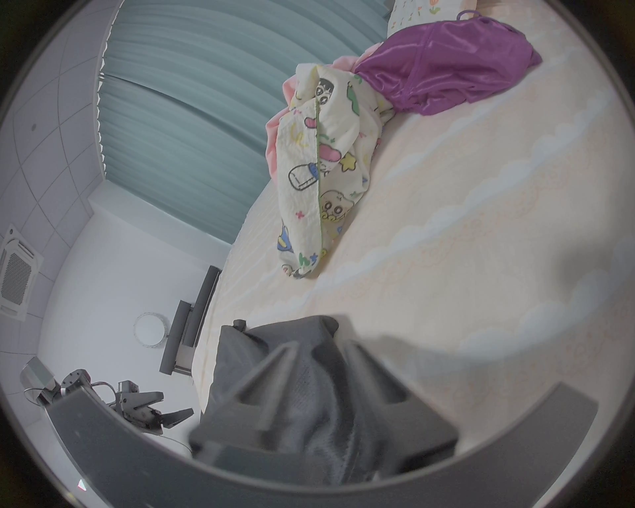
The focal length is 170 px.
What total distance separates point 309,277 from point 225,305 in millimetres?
529

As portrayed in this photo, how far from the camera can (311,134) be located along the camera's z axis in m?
0.153

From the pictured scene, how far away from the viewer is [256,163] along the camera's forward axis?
1.526m

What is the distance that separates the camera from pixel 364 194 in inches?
6.81

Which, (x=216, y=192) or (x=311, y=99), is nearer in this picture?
(x=311, y=99)

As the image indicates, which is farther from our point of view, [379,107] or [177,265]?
[177,265]

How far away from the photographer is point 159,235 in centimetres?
196.1

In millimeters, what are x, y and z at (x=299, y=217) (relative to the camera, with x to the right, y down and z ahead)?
(-16, -33, 150)

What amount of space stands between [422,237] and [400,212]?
32 millimetres

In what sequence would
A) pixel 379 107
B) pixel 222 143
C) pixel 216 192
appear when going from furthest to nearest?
pixel 216 192
pixel 222 143
pixel 379 107

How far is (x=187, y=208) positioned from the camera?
79.73 inches

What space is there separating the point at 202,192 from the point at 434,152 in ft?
7.833

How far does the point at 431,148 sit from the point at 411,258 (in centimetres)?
10.6

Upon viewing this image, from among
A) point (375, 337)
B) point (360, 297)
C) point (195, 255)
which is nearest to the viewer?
point (375, 337)

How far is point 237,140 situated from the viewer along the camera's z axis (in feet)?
4.314

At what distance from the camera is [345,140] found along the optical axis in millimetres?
160

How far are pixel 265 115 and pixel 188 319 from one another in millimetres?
2597

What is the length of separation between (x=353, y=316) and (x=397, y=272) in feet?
0.147

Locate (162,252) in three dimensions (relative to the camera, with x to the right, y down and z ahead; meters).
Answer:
(-2.248, -0.024, 1.968)

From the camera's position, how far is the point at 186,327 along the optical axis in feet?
6.240

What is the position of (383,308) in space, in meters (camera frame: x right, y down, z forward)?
(0.042, 0.034, 0.103)

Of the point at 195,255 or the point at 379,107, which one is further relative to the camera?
the point at 195,255

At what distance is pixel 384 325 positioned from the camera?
0.319 ft
